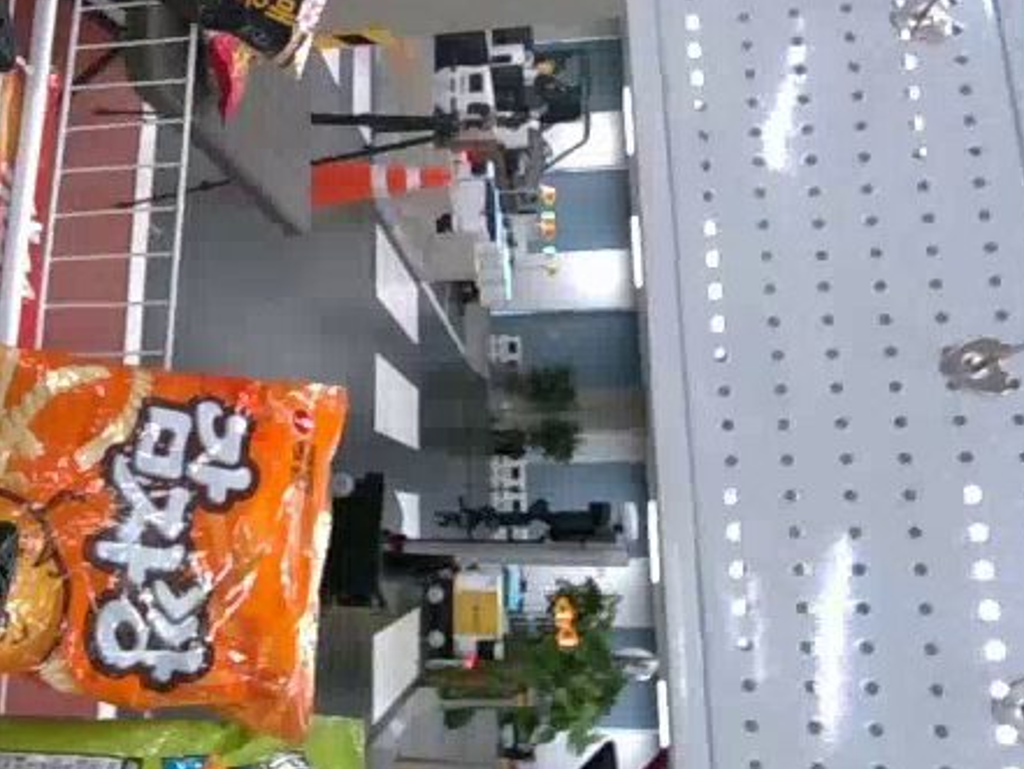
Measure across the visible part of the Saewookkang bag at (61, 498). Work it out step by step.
Real size ≈ 12.8 cm
Endpoints: (25, 669), (90, 362)
Apparent size = √((90 - 25)² + (669 - 362)²) = 314 px
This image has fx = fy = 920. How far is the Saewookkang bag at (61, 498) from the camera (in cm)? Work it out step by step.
Depth = focal length · real size / apparent size = 920 · 12.8 / 314 = 37.5 cm
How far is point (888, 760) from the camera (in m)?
0.38
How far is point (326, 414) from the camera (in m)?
0.45
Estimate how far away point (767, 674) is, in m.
0.39
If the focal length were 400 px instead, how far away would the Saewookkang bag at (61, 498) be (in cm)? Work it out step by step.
Depth = focal length · real size / apparent size = 400 · 12.8 / 314 = 16.3 cm
